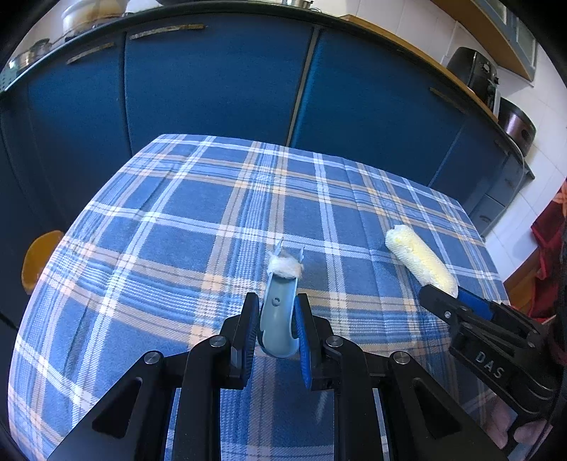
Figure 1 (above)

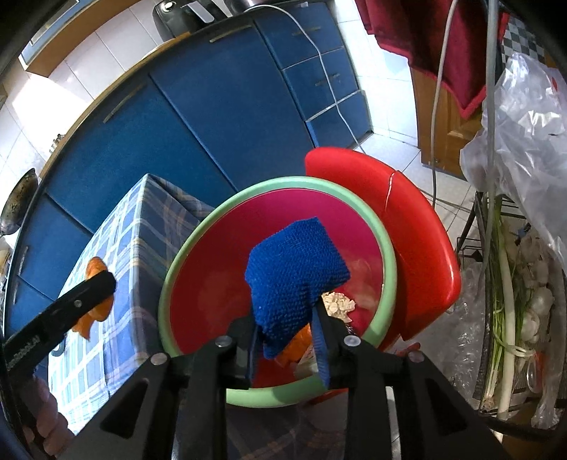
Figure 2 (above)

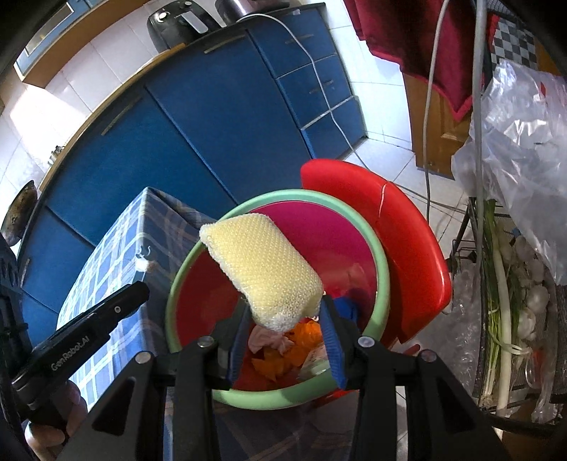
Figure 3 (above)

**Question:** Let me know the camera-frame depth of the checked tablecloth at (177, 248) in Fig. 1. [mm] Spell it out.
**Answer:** one hundred forty-nine millimetres

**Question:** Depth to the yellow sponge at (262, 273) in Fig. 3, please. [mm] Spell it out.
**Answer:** one hundred seventeen millimetres

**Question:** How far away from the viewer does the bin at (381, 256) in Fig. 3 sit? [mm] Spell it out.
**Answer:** one hundred eighty-three millimetres

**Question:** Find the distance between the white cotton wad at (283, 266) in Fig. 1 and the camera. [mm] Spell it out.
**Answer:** one hundred thirty millimetres

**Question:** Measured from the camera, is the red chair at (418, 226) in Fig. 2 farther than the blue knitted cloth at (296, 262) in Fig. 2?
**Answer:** yes

